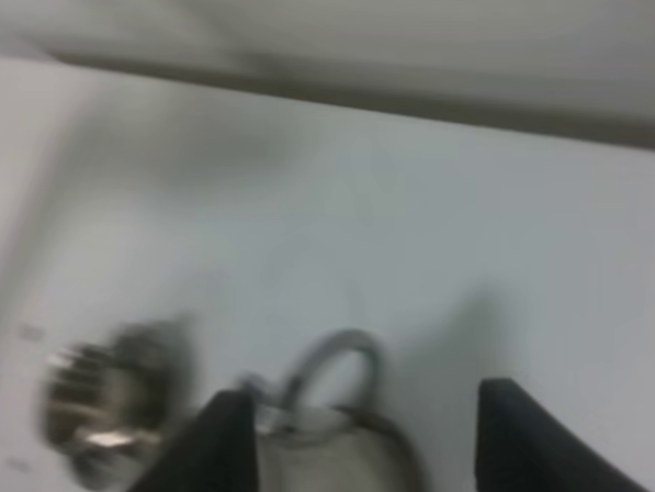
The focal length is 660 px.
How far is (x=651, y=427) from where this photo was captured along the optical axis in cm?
23.4

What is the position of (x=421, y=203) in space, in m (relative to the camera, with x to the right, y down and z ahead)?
(0.047, -0.021, 0.330)

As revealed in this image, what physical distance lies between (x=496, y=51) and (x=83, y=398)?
0.296 metres

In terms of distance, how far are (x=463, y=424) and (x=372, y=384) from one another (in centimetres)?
4.9

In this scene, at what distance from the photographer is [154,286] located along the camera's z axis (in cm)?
43.9

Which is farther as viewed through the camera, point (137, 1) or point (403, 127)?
point (137, 1)

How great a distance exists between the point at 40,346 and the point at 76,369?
0.129 m

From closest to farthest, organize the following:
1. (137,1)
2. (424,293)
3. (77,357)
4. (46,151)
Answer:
(424,293) < (77,357) < (137,1) < (46,151)

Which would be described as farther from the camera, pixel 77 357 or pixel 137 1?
pixel 137 1

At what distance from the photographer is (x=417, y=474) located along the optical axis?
27.7cm

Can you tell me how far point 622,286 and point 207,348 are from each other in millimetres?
228

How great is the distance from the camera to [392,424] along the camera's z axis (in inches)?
11.59

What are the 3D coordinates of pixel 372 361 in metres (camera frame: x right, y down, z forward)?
(0.021, 0.055, 0.313)

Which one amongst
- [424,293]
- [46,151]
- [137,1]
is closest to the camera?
[424,293]

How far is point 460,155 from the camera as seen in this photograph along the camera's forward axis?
1.070 ft

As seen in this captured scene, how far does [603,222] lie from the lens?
27.0 cm

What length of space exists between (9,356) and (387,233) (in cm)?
34.1

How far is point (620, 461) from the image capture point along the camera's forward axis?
0.775 feet

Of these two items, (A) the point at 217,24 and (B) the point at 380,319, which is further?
(A) the point at 217,24

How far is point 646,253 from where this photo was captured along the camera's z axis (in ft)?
0.839

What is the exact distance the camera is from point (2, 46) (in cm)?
76.2

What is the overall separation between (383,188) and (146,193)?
213 millimetres

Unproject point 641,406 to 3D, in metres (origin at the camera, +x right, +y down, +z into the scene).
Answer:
(0.113, 0.058, 0.238)
